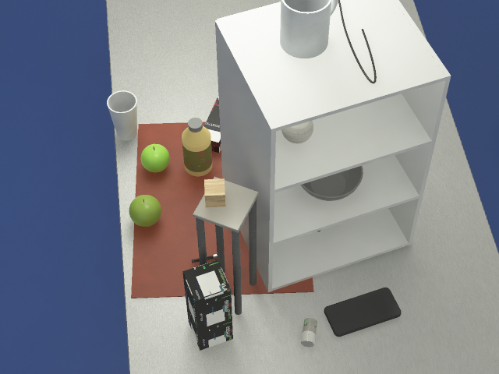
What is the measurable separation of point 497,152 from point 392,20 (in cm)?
141.8

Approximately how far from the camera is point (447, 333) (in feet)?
6.184

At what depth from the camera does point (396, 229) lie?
201.8 cm

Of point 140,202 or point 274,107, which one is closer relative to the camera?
point 274,107

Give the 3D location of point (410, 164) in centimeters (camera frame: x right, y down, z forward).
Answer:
(30.8, -4.2, 186.1)

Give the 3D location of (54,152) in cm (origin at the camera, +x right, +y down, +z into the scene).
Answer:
(-59.9, -10.7, 299.7)

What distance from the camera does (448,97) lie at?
3.120 m

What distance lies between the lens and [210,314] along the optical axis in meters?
1.772

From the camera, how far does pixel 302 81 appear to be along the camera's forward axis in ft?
5.232

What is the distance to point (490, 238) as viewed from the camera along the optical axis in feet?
6.616

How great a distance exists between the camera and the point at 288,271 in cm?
195.9

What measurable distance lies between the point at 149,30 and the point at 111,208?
67.8 cm

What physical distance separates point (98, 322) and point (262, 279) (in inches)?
32.81

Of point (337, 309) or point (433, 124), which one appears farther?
point (337, 309)

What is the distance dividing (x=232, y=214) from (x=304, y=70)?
27.9 centimetres

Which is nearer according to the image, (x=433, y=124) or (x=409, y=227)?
(x=433, y=124)

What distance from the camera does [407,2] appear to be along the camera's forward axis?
2.438 meters
